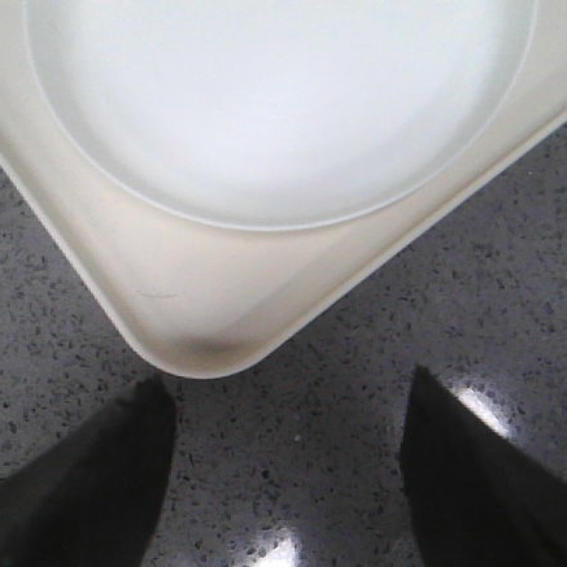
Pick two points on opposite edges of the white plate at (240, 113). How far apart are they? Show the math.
True size: about 15.9 cm
Edges: (56, 114), (493, 114)
Apparent size = 493 - 56 = 437 px
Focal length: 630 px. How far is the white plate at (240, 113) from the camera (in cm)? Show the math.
Depth = focal length * true size / apparent size = 630 * 15.9 / 437 = 22.9 cm
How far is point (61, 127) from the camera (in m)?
0.23
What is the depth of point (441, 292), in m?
0.23
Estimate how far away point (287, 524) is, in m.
0.21
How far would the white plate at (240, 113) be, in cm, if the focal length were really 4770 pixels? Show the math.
Depth = focal length * true size / apparent size = 4770 * 15.9 / 437 = 173.6 cm
